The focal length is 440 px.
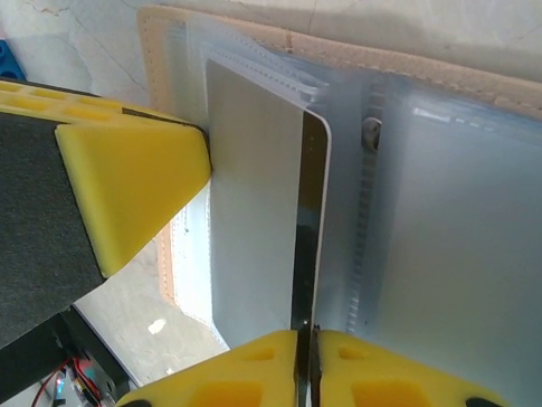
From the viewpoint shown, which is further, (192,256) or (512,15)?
(192,256)

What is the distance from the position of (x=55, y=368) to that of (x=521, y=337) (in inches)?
14.69

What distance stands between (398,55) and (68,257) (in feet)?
0.259

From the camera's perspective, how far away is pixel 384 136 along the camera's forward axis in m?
0.081

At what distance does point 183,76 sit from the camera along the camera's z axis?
0.406 ft

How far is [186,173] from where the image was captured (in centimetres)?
11.3

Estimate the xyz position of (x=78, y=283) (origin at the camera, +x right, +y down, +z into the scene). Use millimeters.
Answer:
(-42, 17, 100)

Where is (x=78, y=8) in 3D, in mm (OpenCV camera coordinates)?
(-68, -69, 157)

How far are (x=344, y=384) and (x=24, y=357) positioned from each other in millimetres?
348

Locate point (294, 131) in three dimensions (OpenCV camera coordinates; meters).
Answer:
(0.005, -0.014, 0.086)

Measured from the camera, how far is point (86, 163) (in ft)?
0.299

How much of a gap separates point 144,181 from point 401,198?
0.058m

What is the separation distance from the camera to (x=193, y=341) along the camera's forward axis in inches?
7.91

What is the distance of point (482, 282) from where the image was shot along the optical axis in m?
0.078

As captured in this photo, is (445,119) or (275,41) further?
(275,41)

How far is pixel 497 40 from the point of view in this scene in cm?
6.3

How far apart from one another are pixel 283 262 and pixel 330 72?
45 millimetres

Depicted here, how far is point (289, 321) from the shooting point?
107mm

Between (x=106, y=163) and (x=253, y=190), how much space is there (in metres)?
0.033

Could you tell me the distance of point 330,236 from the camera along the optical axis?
3.62 inches

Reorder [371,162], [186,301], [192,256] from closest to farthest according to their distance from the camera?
[371,162], [192,256], [186,301]

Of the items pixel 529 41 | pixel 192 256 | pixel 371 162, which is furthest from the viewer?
pixel 192 256

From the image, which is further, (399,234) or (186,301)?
(186,301)
